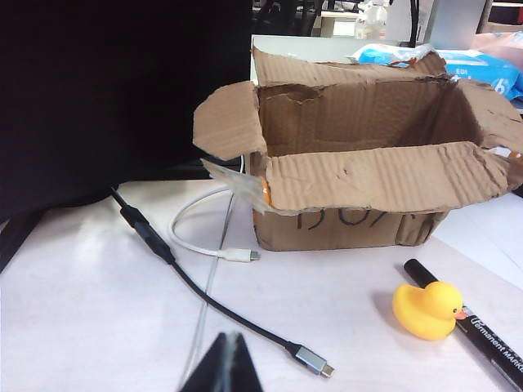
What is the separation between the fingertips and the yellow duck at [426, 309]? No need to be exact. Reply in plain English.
Looks like 23 cm.
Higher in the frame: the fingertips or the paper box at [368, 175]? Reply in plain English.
The paper box at [368, 175] is higher in the frame.
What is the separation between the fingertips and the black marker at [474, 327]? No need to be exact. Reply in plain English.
Looks like 26 cm.
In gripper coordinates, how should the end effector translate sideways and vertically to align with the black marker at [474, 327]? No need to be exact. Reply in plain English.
It's 16 cm right and 15 cm down in the gripper's frame.
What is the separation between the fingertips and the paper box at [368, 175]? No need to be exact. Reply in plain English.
Looks like 20 cm.
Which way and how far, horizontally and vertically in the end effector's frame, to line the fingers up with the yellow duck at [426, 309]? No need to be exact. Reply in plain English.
Aligning the claw with the yellow duck at [426, 309] in the gripper's own frame takes 13 cm right and 13 cm down.
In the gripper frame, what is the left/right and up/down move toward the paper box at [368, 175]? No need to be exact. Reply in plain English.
Aligning the claw with the paper box at [368, 175] in the tool frame takes 8 cm right and 4 cm down.
